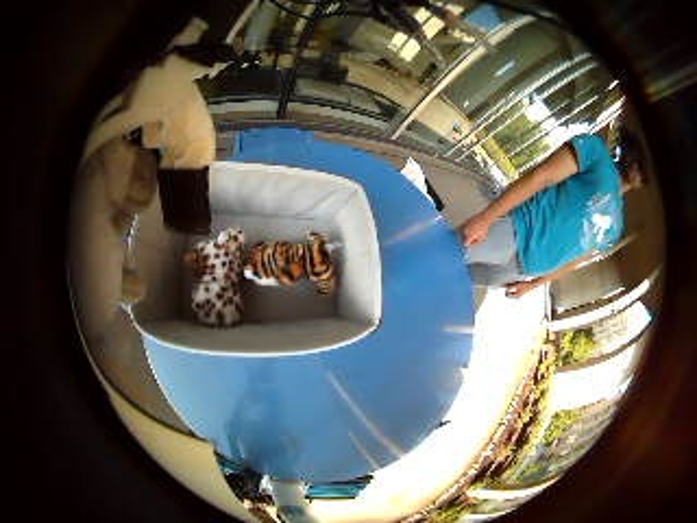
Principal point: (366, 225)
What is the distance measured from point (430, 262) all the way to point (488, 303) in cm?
265.7

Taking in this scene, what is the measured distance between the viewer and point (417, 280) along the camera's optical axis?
0.473m

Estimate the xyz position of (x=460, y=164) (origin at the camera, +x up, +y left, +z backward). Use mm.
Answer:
(1496, -1832, -2610)

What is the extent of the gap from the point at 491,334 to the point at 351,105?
3772 millimetres

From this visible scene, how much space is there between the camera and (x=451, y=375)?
42.6 centimetres

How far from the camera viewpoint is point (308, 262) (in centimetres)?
25.0

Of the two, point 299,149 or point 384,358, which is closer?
point 384,358

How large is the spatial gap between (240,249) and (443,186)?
2576mm

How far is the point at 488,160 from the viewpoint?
360.8 cm

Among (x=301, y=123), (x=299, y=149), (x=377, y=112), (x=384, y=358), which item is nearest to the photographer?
(x=384, y=358)

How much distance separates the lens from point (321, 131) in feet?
3.951

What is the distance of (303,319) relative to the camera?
279 mm

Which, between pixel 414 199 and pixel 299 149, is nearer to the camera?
pixel 299 149

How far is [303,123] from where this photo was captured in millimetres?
1066

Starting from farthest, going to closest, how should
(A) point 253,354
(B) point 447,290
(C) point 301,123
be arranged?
(C) point 301,123
(B) point 447,290
(A) point 253,354

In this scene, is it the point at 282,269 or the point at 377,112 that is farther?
the point at 377,112

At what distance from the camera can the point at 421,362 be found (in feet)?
1.281

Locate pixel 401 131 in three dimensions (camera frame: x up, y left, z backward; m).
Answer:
(1.380, -0.473, -1.740)

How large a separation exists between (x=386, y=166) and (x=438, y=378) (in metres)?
0.755

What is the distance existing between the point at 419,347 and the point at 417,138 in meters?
2.385

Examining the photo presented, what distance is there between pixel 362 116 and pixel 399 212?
1.516 metres

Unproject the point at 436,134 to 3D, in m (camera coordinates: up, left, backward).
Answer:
(1.939, -1.293, -2.393)

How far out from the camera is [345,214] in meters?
0.314
